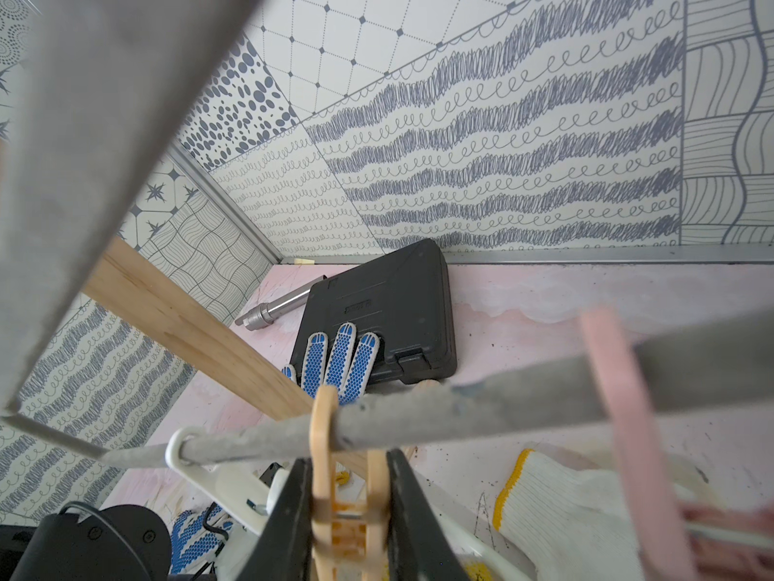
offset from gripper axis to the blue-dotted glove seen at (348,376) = 0.1 cm right; 19.3 cm down
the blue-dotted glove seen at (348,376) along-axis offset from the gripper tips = 25.7 cm
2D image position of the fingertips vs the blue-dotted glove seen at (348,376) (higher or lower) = lower
